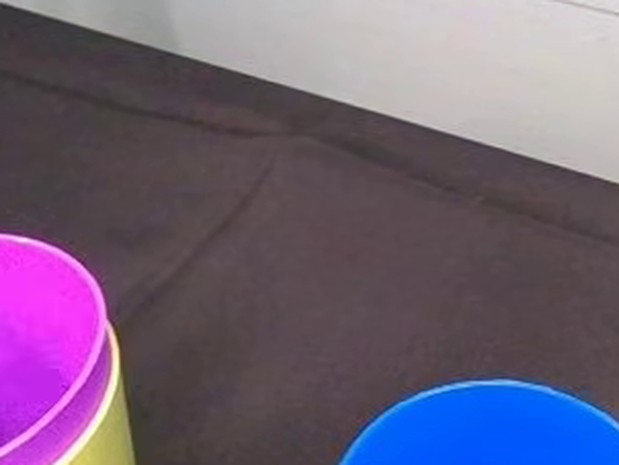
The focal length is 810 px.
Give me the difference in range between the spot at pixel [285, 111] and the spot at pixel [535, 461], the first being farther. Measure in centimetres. 22.2 cm
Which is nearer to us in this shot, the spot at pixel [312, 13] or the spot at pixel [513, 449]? the spot at pixel [513, 449]
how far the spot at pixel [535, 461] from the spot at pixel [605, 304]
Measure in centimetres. 13.5 cm
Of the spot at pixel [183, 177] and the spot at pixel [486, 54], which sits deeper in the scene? the spot at pixel [486, 54]
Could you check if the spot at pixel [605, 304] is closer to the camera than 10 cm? no
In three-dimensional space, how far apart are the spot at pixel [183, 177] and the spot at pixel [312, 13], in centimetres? 39.1 cm
